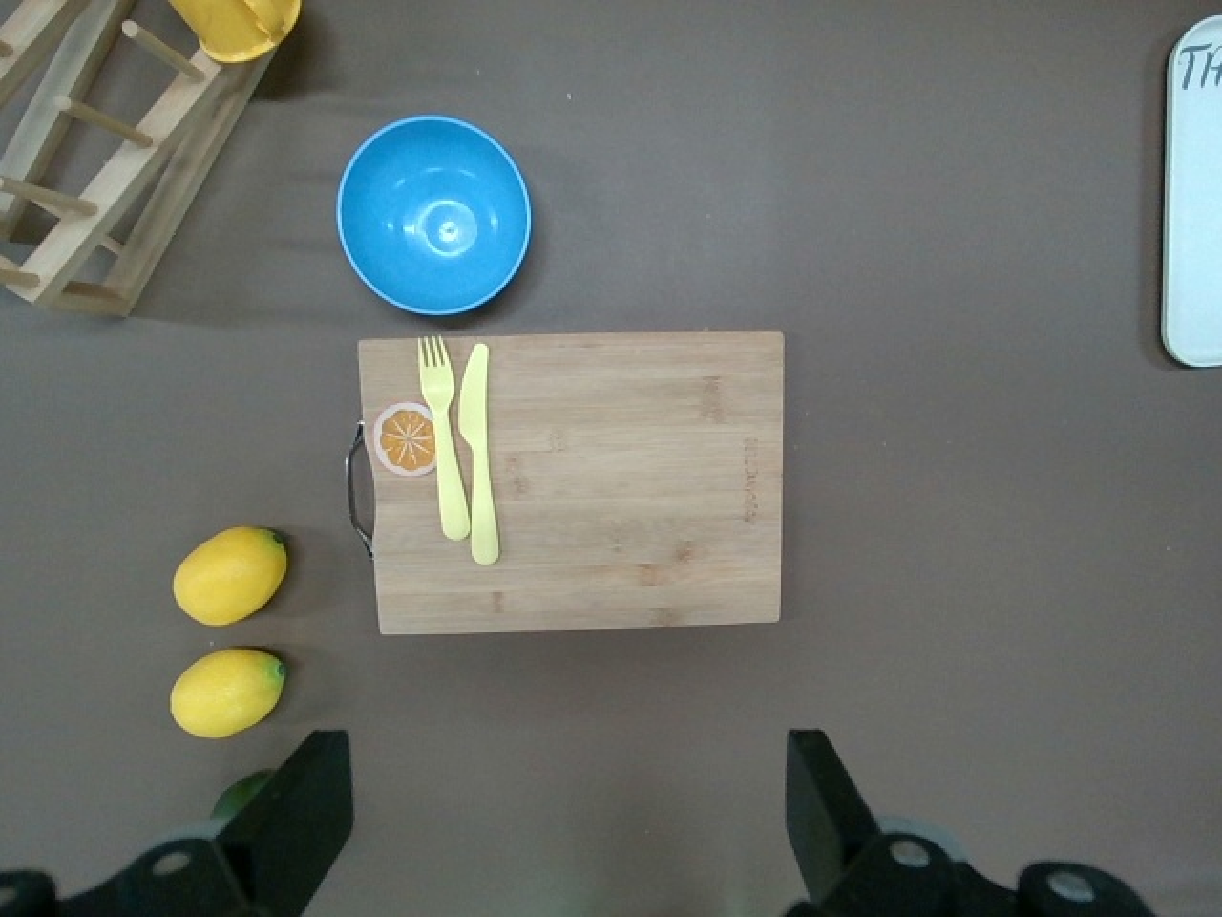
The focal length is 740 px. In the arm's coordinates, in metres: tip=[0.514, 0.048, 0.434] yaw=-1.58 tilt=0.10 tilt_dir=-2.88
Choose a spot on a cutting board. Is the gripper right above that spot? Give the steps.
Cutting board: pixel (575, 480)
Where the gripper would land: (589, 447)
Gap right in the picture ≈ -0.012 m
Gap up in the picture ≈ -0.026 m
Picture right, in the arm's axes = (cos(yaw), sin(yaw)) = (cos(-1.58), sin(-1.58)) = (-0.009, -1.000)
Picture up, in the arm's axes = (-sin(yaw), cos(yaw)) = (1.000, -0.009)
Move = gap right × picture right + gap up × picture up = -0.012 × (-0.009, -1.000) + (-0.026) × (1.000, -0.009) = (-0.026, 0.012) m
Goal = tip + move = (0.514, 0.048) + (-0.026, 0.012) = (0.488, 0.060) m
Length of the move = √((-0.026)² + 0.012²) = 0.029 m
Lined up (within 0.02 m)? 0.029 ≥ 0.02, so no
